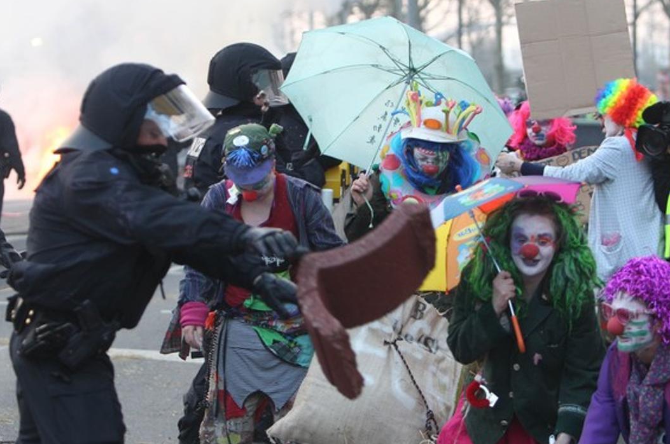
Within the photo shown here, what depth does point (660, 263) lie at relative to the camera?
13.6ft

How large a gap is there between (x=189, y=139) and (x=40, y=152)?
1351 centimetres

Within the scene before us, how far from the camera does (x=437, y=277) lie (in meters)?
4.84

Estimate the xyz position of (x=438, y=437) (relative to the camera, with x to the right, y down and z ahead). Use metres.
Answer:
(0.41, 0.85, 4.70)

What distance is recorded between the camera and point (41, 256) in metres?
3.64

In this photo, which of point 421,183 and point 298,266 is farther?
point 421,183

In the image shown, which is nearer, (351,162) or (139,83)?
(139,83)

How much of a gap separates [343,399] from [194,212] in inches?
66.9

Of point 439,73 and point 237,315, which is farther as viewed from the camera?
point 439,73

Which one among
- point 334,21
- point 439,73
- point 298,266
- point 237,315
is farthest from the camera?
point 334,21

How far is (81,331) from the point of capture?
3.62 m

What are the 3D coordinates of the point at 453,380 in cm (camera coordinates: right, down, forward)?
(50, 66, 502)

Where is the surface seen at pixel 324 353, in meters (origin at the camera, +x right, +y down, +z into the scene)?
(-0.03, 0.35, 3.15)

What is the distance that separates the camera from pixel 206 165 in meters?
6.06

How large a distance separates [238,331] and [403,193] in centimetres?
97

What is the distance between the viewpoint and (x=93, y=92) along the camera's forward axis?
12.0 ft

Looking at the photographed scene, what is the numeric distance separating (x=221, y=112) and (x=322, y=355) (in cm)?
343

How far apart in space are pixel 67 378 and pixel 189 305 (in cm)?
129

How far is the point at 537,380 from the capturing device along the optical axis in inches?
172

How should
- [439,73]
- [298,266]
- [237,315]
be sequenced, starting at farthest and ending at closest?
[439,73] > [237,315] > [298,266]

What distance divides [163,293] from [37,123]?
12489 millimetres

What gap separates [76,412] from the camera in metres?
3.67

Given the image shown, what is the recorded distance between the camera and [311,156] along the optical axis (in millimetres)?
6595
